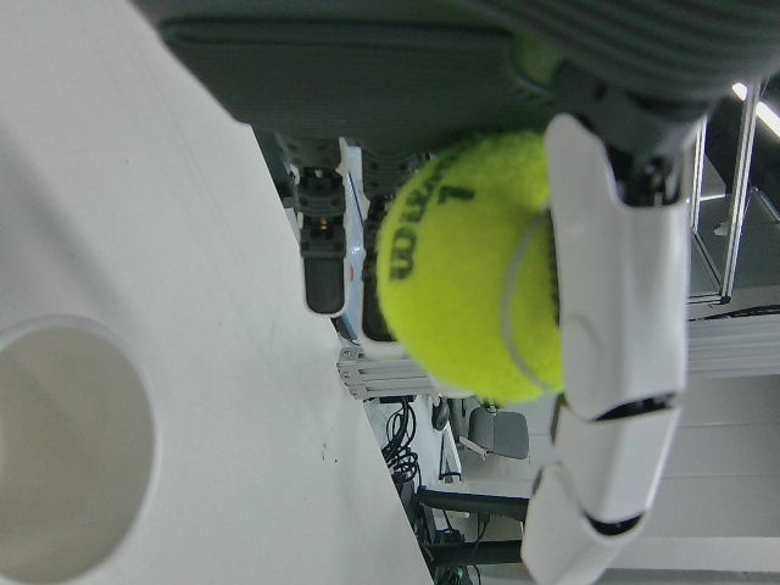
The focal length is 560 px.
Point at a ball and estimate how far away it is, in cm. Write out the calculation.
Position in the image: (467, 280)
Endpoints: (456, 145), (475, 392)
Span in pixels = √((475 − 456)² + (392 − 145)²) = 248 px
Real span ≈ 4.9 cm
Distance = focal length × real span / span in pixels = 560 × 4.9 / 248 = 11.1 cm
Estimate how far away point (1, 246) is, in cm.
27.8
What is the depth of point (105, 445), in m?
0.248
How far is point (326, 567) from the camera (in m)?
0.599
